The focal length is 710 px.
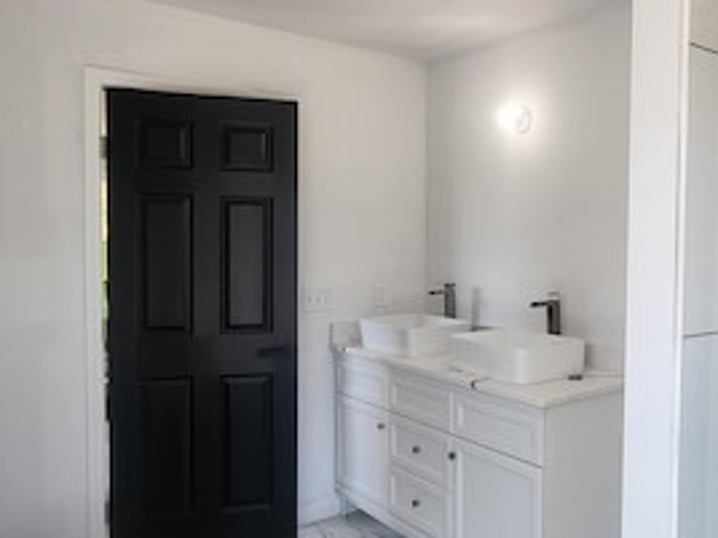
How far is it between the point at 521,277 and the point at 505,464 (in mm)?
976

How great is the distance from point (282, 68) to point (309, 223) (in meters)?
0.68

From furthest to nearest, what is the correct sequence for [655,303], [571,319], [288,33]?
1. [288,33]
2. [571,319]
3. [655,303]

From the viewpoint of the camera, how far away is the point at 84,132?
295cm

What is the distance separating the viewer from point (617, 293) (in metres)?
2.54

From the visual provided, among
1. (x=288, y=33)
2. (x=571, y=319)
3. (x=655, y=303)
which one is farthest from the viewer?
(x=288, y=33)

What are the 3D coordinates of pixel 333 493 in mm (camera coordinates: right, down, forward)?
(-80, 1054, 3425)

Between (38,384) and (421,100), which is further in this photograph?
(421,100)

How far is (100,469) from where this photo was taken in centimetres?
301

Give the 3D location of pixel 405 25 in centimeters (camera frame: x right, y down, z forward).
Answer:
(22, -100, 299)

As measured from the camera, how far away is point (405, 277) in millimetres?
3578

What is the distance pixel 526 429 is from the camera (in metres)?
2.23

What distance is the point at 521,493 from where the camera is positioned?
7.37 ft

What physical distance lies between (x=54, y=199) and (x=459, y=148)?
1.64 m

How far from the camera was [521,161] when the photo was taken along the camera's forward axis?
119 inches

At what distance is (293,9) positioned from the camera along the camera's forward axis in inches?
115

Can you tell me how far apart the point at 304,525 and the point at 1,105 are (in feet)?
6.72

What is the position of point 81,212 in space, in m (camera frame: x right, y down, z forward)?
(-0.97, -0.20, 2.95)

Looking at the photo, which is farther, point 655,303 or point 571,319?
point 571,319

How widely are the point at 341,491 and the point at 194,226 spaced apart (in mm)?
1358

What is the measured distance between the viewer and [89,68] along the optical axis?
116 inches

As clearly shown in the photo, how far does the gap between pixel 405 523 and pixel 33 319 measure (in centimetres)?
156

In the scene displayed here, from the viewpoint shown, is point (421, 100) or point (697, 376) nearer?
point (697, 376)
